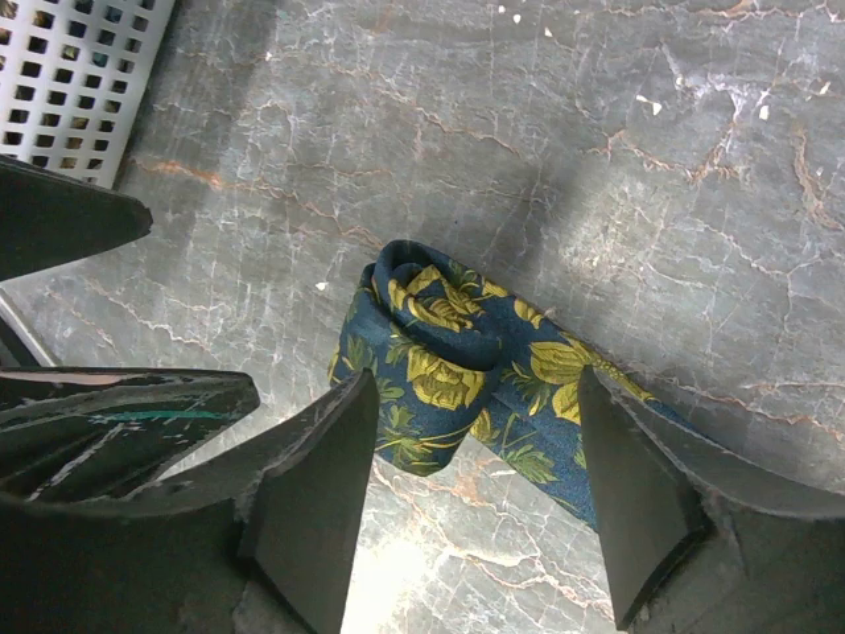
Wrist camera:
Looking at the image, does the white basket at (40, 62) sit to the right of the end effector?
No.
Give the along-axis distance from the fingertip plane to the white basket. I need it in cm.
Around 15 cm to go.
